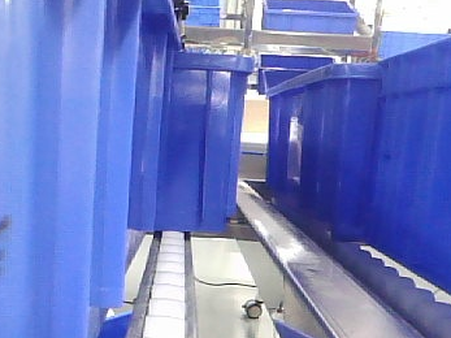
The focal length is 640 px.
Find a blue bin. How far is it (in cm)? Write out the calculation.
Location: (324, 109)
Edges: (324, 68), (324, 222)
Size in the image = 222 − 68 = 154 px
Physical size ≈ 15.4 cm
Distance = focal length × physical size / size in the image = 640 × 15.4 / 154 = 64.0 cm
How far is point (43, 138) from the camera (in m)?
0.181
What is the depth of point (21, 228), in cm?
18.3
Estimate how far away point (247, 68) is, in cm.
64.8
